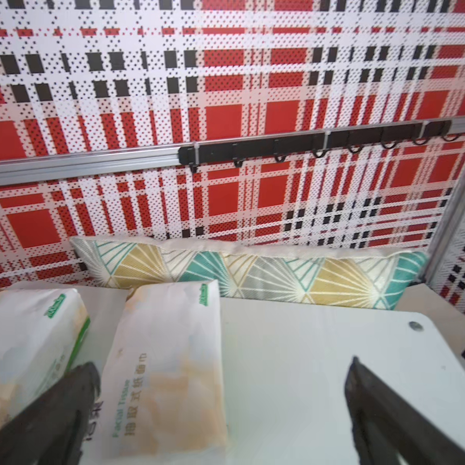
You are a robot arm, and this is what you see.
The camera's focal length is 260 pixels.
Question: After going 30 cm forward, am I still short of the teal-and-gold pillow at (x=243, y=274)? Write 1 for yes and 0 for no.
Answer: 0

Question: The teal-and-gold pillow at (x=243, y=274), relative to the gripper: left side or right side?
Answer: right

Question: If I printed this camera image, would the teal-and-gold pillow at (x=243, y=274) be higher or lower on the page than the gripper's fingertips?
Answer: higher

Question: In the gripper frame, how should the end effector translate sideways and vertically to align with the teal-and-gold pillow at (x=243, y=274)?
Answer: right: 3.3 cm, down: 10.5 cm

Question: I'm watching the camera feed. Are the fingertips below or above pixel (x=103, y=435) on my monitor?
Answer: above

